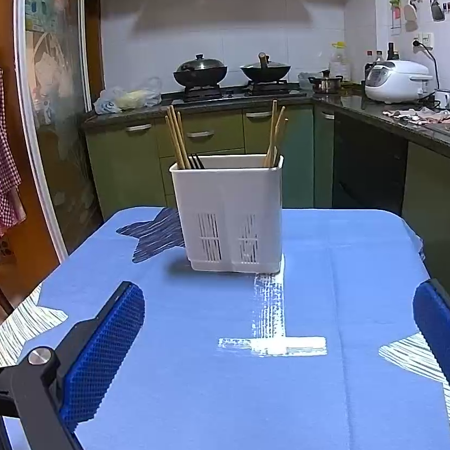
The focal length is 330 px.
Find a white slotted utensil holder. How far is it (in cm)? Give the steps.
Pixel: (230, 211)
Endpoints: (226, 155), (226, 271)
Size in the image = 271 − 155 = 116 px
Real size ≈ 16.4 cm
Distance from the camera = focal length × real size ÷ size in the image = 330 × 16.4 ÷ 116 = 46.7 cm
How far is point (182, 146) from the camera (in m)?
0.443
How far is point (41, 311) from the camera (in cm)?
36.8
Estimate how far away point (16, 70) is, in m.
0.877
